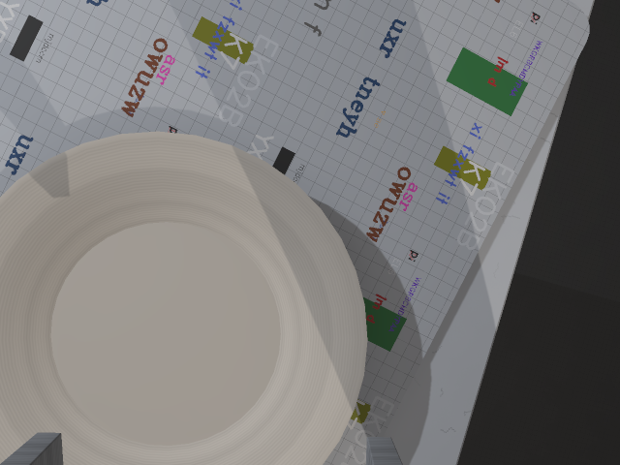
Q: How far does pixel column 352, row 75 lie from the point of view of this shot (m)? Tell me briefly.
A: The camera is separated from pixel column 352, row 75 by 0.250 m.
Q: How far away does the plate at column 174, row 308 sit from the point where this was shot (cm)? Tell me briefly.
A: The distance from the camera to the plate at column 174, row 308 is 24.6 cm.
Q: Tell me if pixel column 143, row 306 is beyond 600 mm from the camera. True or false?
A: False
